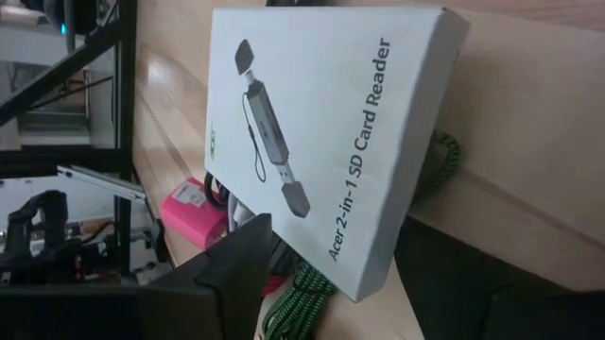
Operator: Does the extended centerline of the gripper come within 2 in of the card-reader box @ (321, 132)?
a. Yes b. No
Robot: a. Yes
